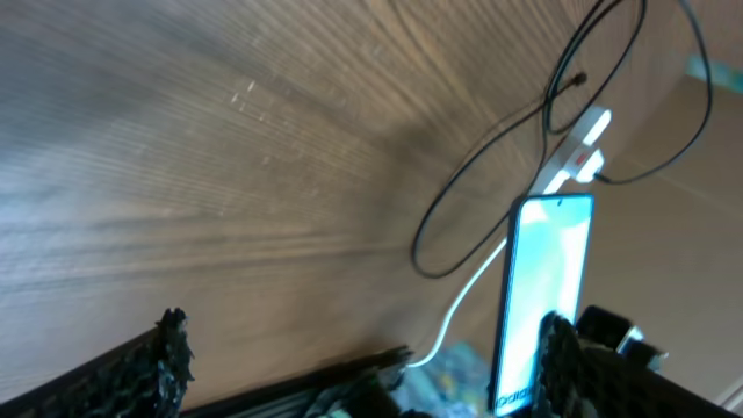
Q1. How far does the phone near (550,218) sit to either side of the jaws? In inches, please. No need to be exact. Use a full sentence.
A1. Centering the tool tip on the phone near (550,218) calls for a sideways translation of 5 in right.

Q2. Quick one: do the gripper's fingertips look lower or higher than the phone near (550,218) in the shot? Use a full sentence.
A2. The gripper's fingertips are lower in the shot.

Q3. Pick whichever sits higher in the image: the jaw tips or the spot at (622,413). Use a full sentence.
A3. The jaw tips are higher in the image.

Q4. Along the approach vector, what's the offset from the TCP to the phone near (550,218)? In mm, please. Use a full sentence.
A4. The forward offset of the phone near (550,218) from the gripper's fingertips along the tool axis is 146 mm.

